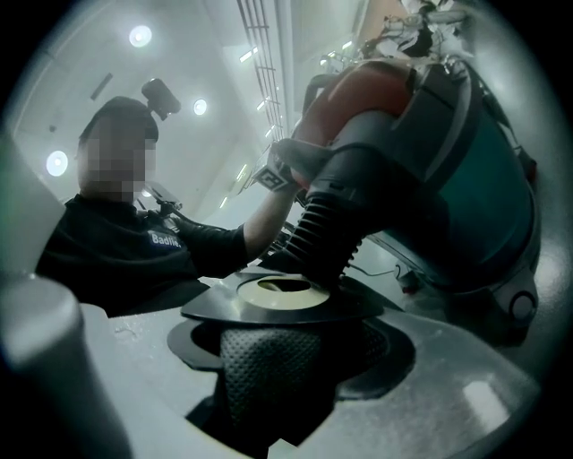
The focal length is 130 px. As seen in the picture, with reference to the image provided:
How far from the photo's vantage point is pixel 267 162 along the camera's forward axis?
10.74 inches

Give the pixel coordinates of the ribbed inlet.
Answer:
(328, 229)

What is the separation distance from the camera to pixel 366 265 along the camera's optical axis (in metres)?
0.636

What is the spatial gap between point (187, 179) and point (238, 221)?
3.639 metres

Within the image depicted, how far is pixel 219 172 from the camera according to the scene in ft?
21.617

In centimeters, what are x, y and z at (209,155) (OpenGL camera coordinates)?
(-365.0, 351.0, -535.7)

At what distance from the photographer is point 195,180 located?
551.6 centimetres

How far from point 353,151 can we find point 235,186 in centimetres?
927.1

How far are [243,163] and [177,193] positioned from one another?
14.083ft

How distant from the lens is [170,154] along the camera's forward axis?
3.682 meters

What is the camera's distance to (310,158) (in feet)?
0.380

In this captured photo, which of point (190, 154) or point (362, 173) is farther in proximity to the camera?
point (190, 154)

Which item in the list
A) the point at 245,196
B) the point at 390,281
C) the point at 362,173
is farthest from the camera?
the point at 245,196

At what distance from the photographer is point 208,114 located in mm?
3842

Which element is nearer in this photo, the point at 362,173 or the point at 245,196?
the point at 362,173

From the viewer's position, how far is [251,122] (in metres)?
5.832

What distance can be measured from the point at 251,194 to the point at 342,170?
15.311 ft

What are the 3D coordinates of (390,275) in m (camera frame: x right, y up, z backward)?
(0.413, -0.181, -0.452)
